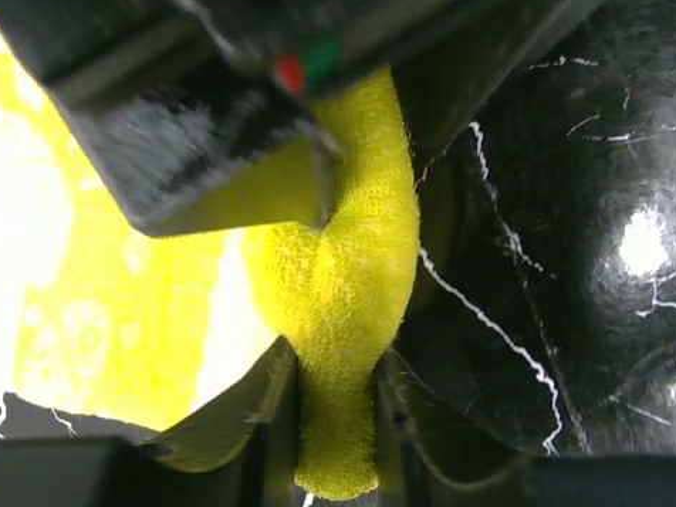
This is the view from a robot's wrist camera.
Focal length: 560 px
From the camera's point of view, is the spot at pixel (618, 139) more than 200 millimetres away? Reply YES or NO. NO.
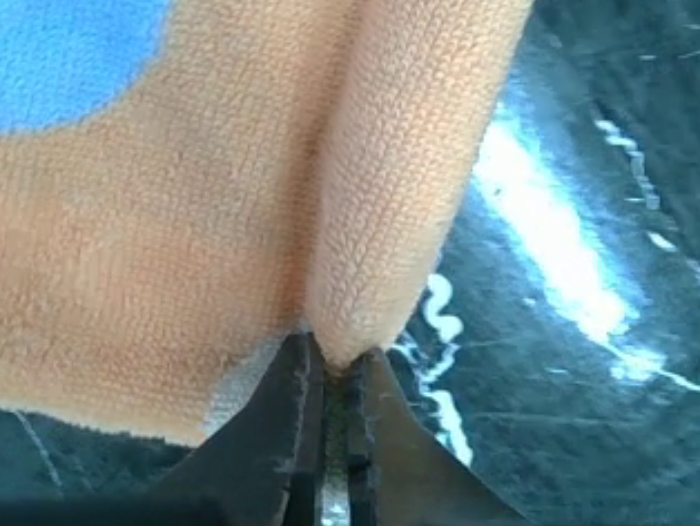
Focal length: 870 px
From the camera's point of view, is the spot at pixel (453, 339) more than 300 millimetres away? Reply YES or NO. NO.
